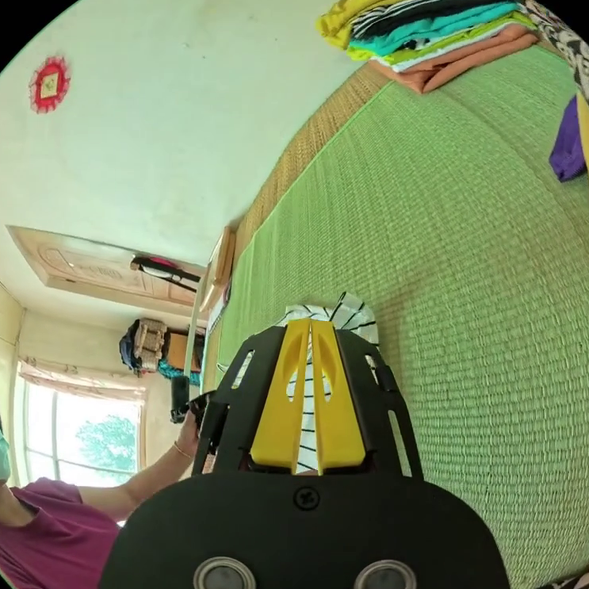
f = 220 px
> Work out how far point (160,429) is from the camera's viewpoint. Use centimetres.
257.8 centimetres or so.
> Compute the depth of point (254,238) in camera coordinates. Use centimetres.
About 83.9 centimetres from the camera.
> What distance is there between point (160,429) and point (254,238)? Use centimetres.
Around 336.3 centimetres.
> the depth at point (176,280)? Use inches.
Looks like 62.4 inches.
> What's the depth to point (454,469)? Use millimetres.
Approximately 116 millimetres.
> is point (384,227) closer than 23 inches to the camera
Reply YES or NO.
YES
